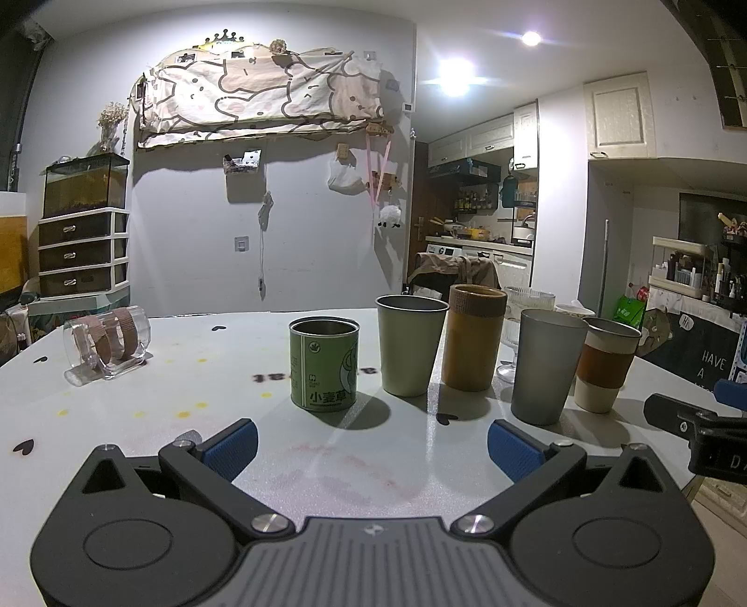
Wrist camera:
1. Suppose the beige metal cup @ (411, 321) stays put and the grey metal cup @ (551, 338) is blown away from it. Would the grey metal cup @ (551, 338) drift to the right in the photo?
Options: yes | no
yes
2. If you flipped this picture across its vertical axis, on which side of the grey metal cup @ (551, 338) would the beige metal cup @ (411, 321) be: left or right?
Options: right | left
right
